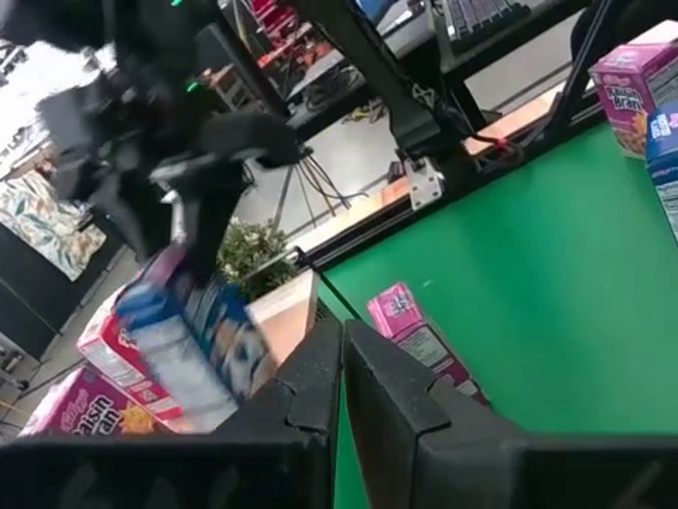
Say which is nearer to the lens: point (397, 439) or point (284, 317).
point (397, 439)
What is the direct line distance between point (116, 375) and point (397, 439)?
16.3 inches
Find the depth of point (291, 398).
2.6 inches
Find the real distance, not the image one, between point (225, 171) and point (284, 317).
8.5 inches
